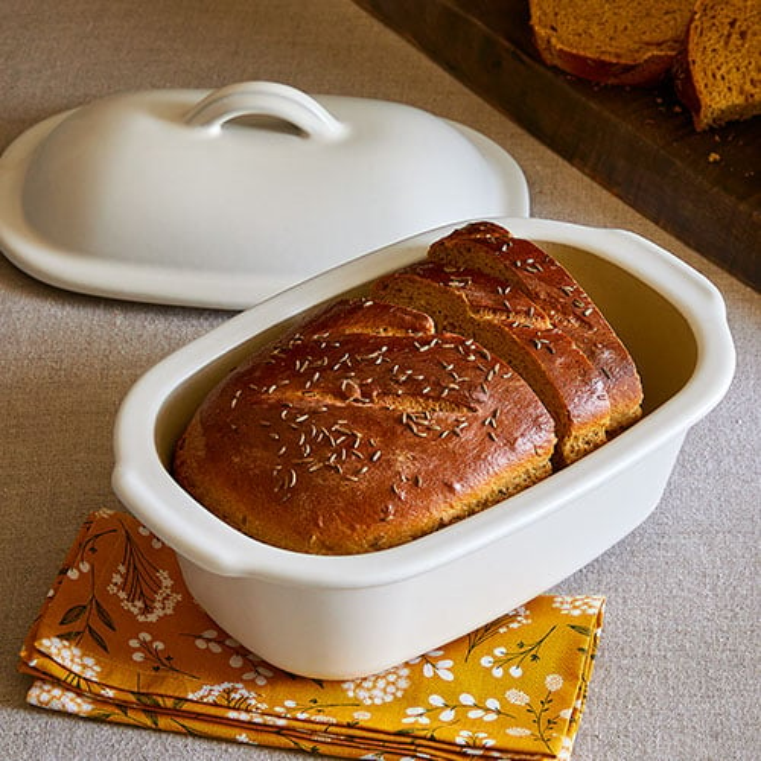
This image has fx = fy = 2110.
I need to know if the lid handle is closer than 70 cm to the camera.
=> Nope.
Work out how far the white stoneware loaf pan is from the camera's viewpoint. Use centimeters. Tell me briefly.
=> Close to 89.3 cm.
what's the real distance the white stoneware loaf pan at (474, 547) to pixel (667, 375)
Use centimeters. Tell me briefly.
=> roughly 20.4 cm
Work out which of pixel (46, 335) and the loaf of bread at (410, 401) is closer to the camera. Tell me briefly.
=> That would be the loaf of bread at (410, 401).
depth check: pixel (667, 375) vs pixel (6, 3), which is farther
Tell me briefly.
=> Pixel (6, 3) lies farther out.
